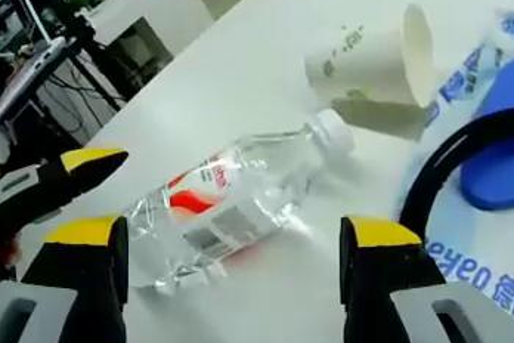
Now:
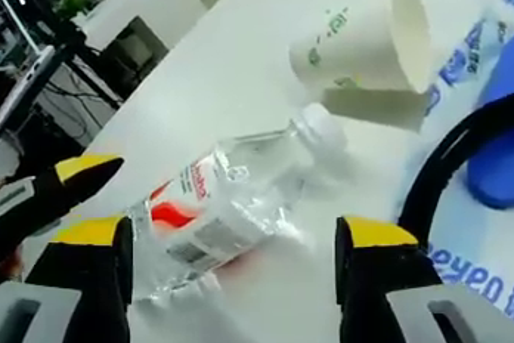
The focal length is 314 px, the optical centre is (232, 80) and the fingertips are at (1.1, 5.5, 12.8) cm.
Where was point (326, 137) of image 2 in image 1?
[338, 140]
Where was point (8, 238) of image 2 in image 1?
[8, 224]
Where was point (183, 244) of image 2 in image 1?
[200, 230]
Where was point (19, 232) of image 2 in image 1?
[20, 219]
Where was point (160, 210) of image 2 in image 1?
[179, 197]
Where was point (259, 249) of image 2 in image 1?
[267, 241]
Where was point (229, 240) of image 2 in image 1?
[243, 228]
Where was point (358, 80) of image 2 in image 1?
[367, 92]
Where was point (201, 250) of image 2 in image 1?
[216, 236]
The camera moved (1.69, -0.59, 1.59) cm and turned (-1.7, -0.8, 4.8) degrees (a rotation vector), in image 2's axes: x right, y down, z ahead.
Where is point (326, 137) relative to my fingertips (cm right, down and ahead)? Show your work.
Match in image 1: (338, 140)
Lens distortion: too large to triangulate
Estimated depth ≈ 15.9 cm
Right of the camera ≈ 5.0 cm
Down from the camera ≈ 3.0 cm
From the fingertips = (right, down, depth) - fingertips = (5.0, 3.0, 15.9) - (1.1, 5.5, 12.8) = (3.9, -2.5, 3.1) cm
If I closed now, would that point be between the fingertips? no
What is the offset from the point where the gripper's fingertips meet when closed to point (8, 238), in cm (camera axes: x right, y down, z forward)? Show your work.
Match in image 1: (8, 224)
Lens distortion: too large to triangulate
Estimated depth ≈ 16.0 cm
Right of the camera ≈ -16.1 cm
Down from the camera ≈ 11.3 cm
From the fingertips = (right, down, depth) - fingertips = (-16.1, 11.3, 16.0) - (1.1, 5.5, 12.8) = (-17.2, 5.8, 3.2) cm
If I closed now, would that point be between the fingertips? no
